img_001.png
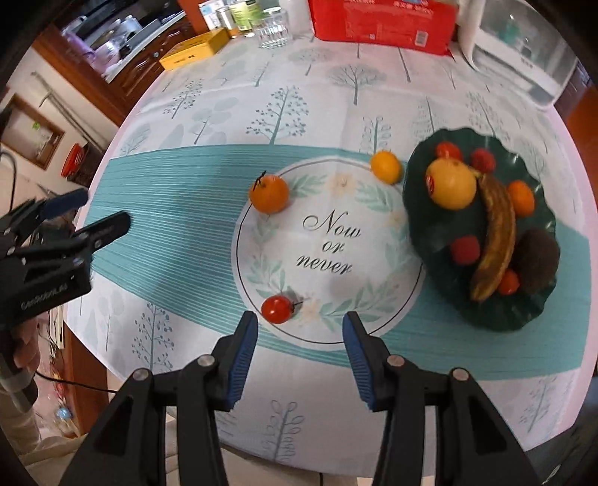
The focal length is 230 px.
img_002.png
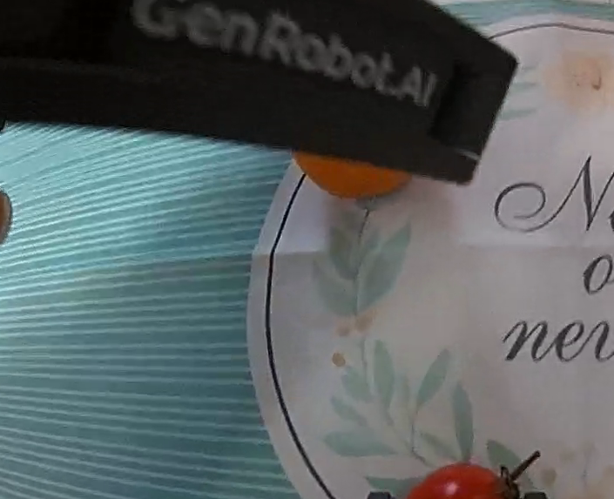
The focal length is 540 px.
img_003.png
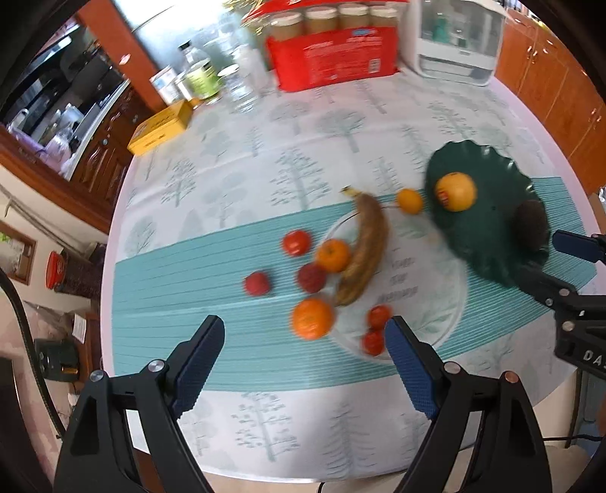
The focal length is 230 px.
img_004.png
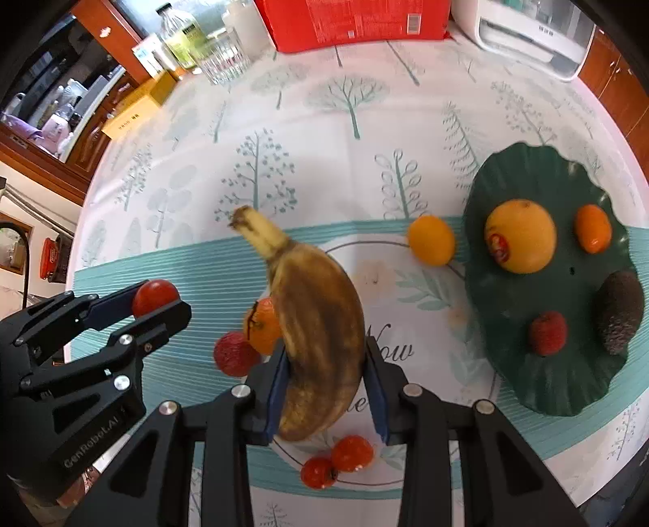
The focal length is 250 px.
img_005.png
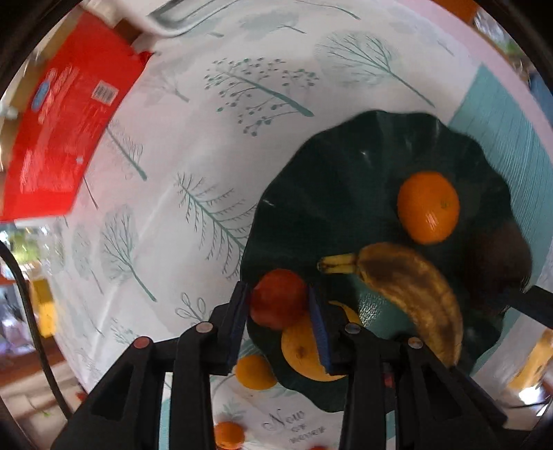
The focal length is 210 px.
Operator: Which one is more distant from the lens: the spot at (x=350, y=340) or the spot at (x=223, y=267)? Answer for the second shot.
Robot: the spot at (x=223, y=267)
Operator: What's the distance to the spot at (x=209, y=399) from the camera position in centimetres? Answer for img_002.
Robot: 15.6 cm
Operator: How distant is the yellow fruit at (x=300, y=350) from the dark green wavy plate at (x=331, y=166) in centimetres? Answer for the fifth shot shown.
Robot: 11.5 cm
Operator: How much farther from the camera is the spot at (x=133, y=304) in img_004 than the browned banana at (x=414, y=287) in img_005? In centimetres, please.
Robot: 2.2 cm
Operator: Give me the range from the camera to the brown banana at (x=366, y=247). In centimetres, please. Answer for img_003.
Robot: 25.4 cm
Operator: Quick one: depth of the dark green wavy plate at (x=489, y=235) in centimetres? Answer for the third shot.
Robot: 24.7 cm
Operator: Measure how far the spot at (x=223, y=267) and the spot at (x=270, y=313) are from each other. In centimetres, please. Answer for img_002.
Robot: 2.5 cm
